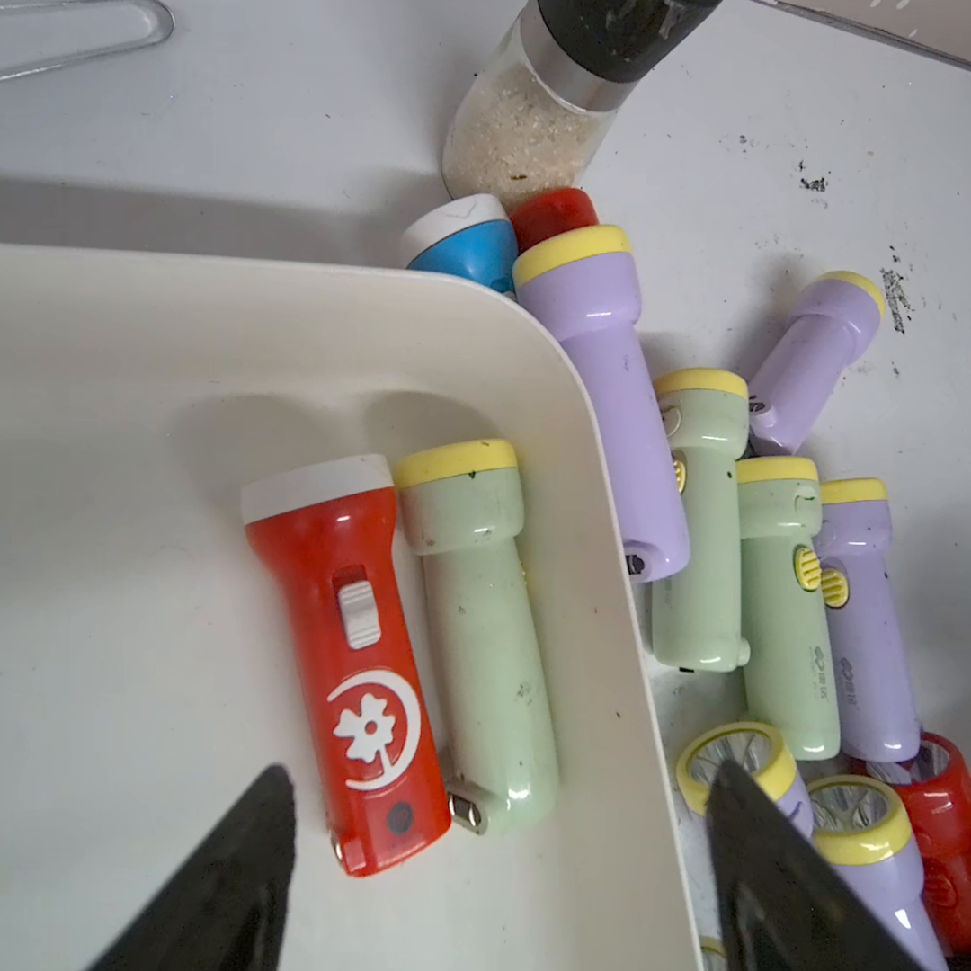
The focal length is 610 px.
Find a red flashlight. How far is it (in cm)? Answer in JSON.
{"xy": [318, 513], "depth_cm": 18.0}
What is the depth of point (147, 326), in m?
0.176
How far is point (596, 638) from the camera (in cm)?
19.4
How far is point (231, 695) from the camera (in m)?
0.198
